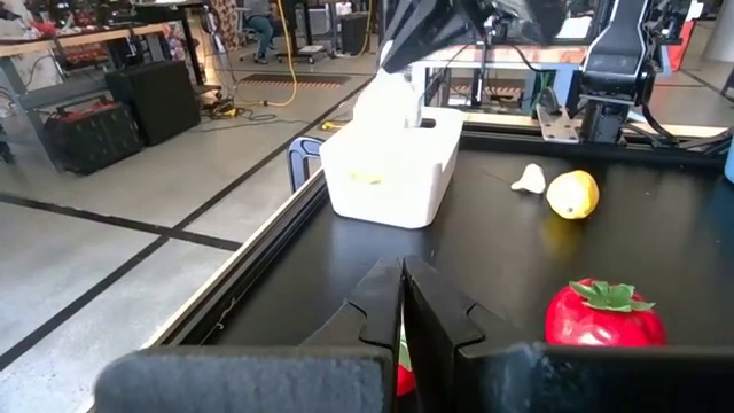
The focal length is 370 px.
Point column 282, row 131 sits 3.28 meters from the camera.
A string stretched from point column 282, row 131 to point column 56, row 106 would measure 1.67 meters.
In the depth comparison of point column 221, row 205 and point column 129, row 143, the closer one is point column 221, row 205.
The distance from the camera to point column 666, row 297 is 0.32 meters.
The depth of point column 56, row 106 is 2.76 meters.
